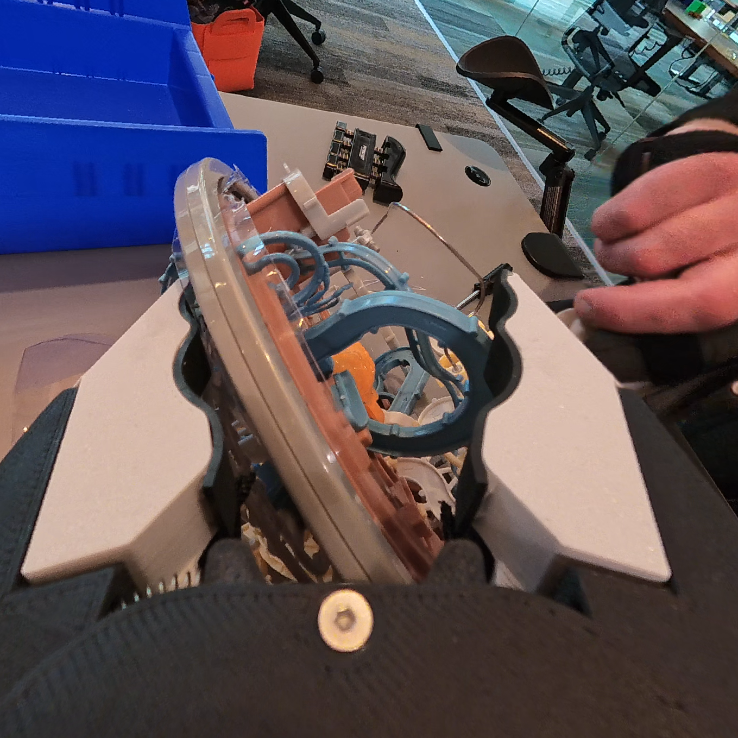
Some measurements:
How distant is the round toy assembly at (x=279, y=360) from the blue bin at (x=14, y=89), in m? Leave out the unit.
0.378
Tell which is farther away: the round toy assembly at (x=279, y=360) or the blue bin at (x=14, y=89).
blue bin
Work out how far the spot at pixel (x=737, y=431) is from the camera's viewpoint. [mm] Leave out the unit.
404
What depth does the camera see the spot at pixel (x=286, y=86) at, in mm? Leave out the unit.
1733
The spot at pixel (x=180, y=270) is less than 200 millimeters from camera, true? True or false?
True
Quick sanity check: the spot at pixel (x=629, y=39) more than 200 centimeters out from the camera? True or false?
True
